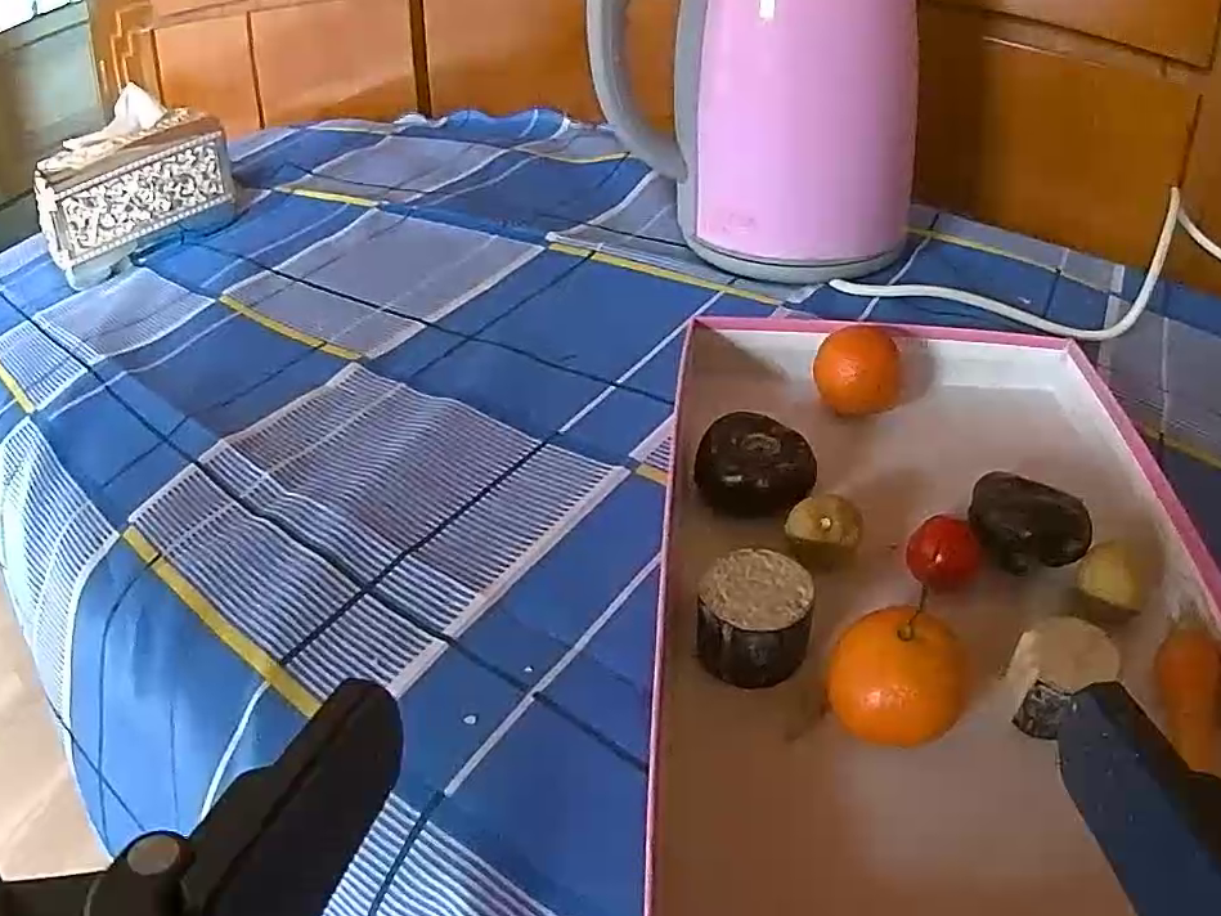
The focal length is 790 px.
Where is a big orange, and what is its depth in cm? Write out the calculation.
Location: (896, 667)
Endpoints: (827, 675), (966, 675)
Apparent size = 966 - 827 = 139 px
Physical size ≈ 3.9 cm
Depth = focal length · physical size / apparent size = 790 · 3.9 / 139 = 22.2 cm
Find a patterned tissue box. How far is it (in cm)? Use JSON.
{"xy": [116, 191], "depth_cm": 45.6}
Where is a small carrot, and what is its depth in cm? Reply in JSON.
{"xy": [1188, 660], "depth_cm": 22.1}
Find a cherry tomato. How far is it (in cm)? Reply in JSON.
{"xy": [945, 544], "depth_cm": 25.6}
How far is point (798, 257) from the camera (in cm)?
44.2
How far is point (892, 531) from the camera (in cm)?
29.0
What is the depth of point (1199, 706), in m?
0.21
